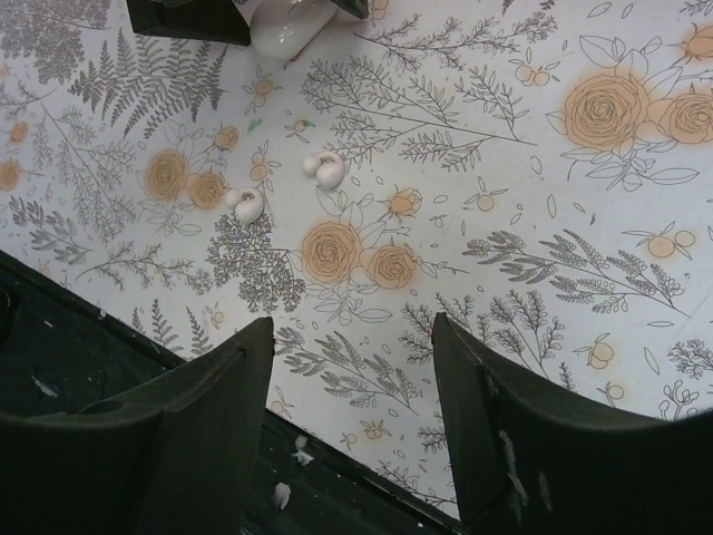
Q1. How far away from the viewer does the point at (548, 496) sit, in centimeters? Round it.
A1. Roughly 6 centimeters

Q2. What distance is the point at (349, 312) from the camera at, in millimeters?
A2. Roughly 268 millimeters

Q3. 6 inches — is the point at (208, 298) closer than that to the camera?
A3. No

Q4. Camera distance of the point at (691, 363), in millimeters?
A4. Roughly 209 millimeters

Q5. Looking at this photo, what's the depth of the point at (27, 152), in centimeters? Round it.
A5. Roughly 38 centimeters

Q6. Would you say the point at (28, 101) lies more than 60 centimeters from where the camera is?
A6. No

